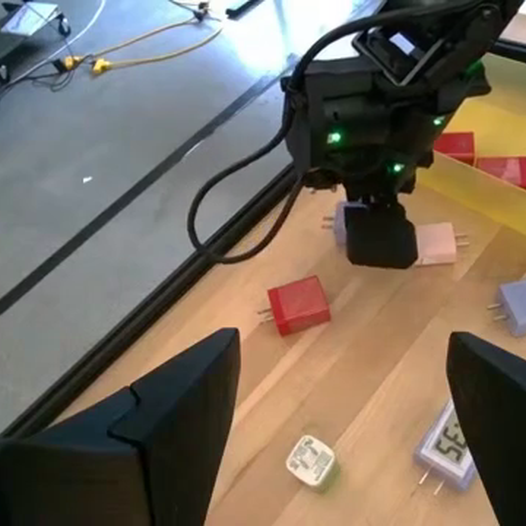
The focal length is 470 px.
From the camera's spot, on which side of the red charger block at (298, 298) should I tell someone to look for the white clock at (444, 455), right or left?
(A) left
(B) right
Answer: B
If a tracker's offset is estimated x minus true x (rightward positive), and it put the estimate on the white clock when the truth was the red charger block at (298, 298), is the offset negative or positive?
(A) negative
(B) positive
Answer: B
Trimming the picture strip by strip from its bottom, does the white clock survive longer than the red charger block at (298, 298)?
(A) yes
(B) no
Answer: B
